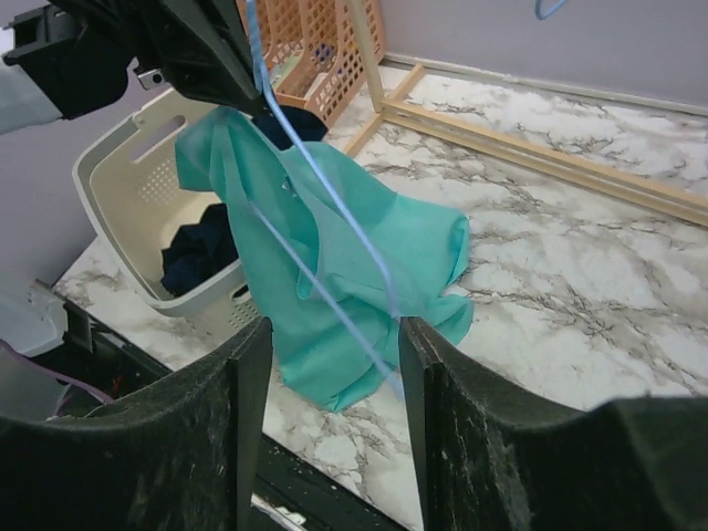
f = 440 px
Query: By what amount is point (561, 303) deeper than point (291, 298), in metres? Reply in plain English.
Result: That's about 0.102 meters.
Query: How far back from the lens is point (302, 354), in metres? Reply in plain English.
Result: Somewhere near 0.548 meters.
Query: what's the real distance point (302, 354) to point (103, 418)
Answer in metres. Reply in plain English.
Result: Looks like 0.490 meters.
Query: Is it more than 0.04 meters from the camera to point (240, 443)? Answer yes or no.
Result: Yes.
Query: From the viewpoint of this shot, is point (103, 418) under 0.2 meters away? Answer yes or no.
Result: Yes.
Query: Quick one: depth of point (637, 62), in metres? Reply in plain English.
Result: Somewhere near 0.674 meters.
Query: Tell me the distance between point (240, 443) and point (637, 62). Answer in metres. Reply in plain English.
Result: Looks like 0.822 meters.
